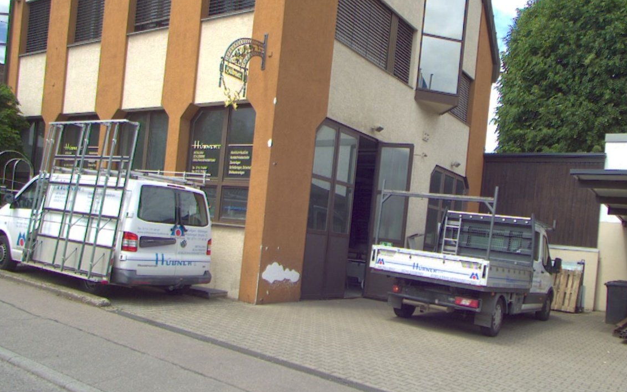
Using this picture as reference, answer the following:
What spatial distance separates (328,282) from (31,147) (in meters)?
10.4

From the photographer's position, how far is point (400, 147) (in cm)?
1307

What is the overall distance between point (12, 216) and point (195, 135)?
148 inches

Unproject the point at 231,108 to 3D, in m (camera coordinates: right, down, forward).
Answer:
(-1.61, -1.66, 11.21)

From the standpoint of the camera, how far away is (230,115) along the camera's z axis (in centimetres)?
1118

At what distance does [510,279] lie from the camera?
31.4 ft

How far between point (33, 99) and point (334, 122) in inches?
351

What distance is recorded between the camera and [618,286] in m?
13.2

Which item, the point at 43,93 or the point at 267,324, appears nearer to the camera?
the point at 267,324

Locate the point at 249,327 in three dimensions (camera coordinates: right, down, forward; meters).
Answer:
(-0.91, 1.80, 7.77)

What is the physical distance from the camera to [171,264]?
29.4 feet

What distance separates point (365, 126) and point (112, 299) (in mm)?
6649

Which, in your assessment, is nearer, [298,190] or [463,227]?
[298,190]

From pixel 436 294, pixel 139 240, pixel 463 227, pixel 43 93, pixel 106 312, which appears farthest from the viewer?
pixel 43 93

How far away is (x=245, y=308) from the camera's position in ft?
30.8

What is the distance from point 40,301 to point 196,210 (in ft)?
9.24

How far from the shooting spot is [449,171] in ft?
54.8

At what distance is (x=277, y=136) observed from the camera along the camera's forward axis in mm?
10168

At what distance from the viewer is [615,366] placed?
8.18 m

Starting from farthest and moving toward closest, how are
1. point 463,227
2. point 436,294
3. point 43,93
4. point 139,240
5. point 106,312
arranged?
point 43,93 → point 463,227 → point 436,294 → point 139,240 → point 106,312

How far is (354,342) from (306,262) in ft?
12.2

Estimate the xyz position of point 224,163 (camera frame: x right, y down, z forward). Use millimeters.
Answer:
(-1753, -598, 11127)
